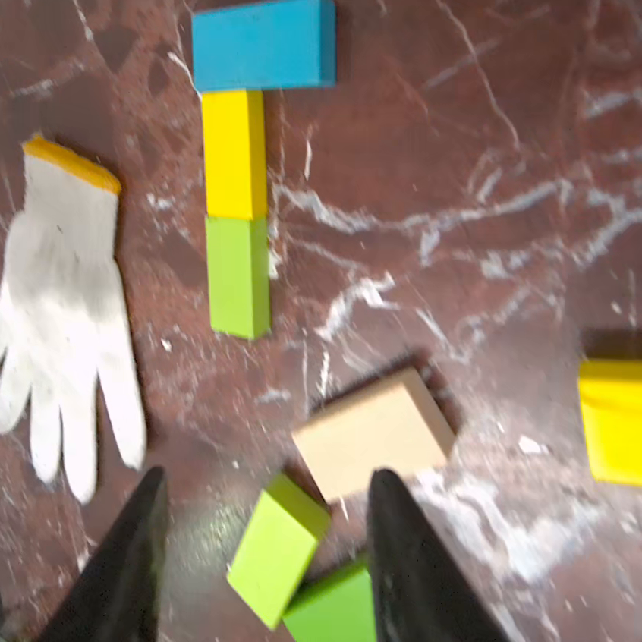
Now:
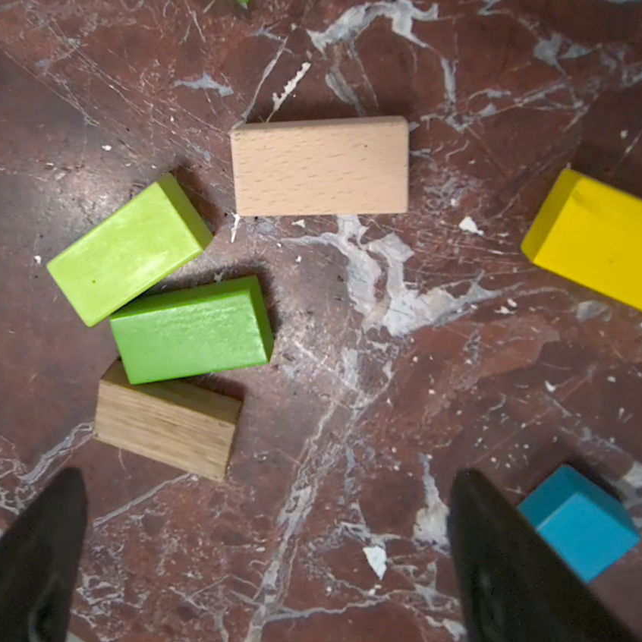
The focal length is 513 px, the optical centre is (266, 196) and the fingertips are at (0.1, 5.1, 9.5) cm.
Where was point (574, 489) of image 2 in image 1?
out of view
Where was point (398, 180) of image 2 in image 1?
[436, 429]
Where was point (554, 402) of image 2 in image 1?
out of view
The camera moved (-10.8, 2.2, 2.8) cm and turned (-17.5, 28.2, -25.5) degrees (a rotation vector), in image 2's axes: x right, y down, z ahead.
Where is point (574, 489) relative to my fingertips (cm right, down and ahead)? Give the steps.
Match in image 1: out of view, so can't triangulate
Depth ≈ 19.0 cm
Right of the camera ≈ 11.5 cm
Down from the camera ≈ 10.2 cm
Offset = (right, down, depth) - fingertips = (11.5, 10.2, 19.0) - (0.1, 5.1, 9.5) = (11.4, 5.1, 9.5) cm
Between the fingers? no
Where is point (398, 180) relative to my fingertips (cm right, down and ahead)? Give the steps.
Match in image 1: (436, 429)
Lens distortion: small
Without the rotation = (436, 429) rotated by (17.5, -28.2, 25.5) degrees = (106, 252)
Parallax in x = 106 - 398 = -292 px
Pixels from centre = 106 - 266 = -160 px
Depth = (focal length × move right - pixels from centre × move ahead) / parallax = (513 × (-10.8) - (-160) × 2.8) / (-292) = (-5540.4 - (-448)) / (-292) = -5092.4 / (-292) = 17.4 cm
Right of the camera = (x - centre x) × depth / focal length = (398 - 266) × 17.4 / 513 = 4.5 cm
Down from the camera = (y - centre y) × depth / focal length = (180 - 196) × 17.4 / 513 = -0.5 cm
Offset = (right, down, depth) - fingertips = (4.5, -0.5, 17.4) - (0.1, 5.1, 9.5) = (4.4, -5.6, 7.9) cm
Between the fingers? no
